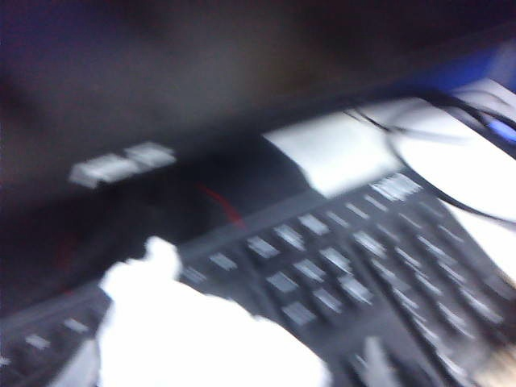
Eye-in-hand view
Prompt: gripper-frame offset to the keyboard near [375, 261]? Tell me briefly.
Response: Move 7.3 centimetres right, 6.0 centimetres down and 10.6 centimetres forward.

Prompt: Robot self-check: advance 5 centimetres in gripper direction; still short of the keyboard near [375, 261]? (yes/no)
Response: yes

